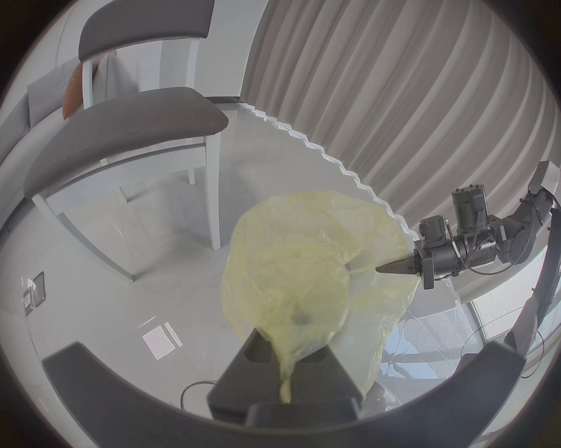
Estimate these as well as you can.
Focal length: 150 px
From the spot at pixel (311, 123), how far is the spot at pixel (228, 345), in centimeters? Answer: 169.3 centimeters
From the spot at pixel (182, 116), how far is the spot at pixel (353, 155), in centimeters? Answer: 133.8 centimeters
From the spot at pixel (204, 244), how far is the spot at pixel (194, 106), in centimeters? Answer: 45.3 centimeters
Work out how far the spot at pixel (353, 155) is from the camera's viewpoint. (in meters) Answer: 1.163 meters
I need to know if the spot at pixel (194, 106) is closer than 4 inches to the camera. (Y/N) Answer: N
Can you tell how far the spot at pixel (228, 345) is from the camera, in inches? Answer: 14.3 inches
